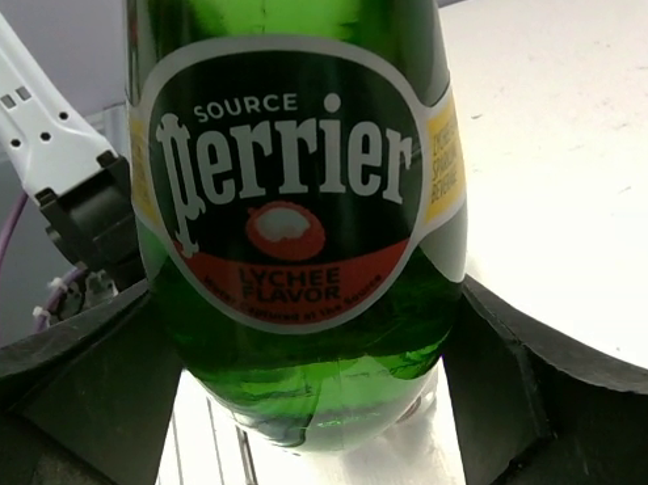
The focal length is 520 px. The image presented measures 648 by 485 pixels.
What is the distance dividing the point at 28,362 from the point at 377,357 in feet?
0.21

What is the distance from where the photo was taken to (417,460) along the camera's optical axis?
365 mm

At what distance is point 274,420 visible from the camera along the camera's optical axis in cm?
11.7

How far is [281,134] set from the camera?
8.2 cm

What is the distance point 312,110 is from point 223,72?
0.049 feet

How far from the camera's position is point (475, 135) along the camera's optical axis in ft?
1.76

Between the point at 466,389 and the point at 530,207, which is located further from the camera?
the point at 530,207

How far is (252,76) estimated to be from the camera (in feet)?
0.26

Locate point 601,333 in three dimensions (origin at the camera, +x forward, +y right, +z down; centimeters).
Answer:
(39.3, 21.3, 7.0)

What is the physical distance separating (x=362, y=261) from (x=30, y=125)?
1.065 feet

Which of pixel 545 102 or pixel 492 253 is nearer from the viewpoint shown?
pixel 492 253

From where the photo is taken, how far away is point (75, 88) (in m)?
0.63

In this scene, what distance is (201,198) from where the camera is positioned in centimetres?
8.9

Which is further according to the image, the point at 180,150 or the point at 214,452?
the point at 214,452

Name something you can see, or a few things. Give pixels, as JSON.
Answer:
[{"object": "green Perrier glass bottle", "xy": [295, 190]}]

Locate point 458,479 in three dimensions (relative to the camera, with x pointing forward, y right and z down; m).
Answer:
(0.354, 0.091, 0.160)

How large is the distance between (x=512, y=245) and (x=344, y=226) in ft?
1.30

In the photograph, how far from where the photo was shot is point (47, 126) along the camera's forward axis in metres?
0.34
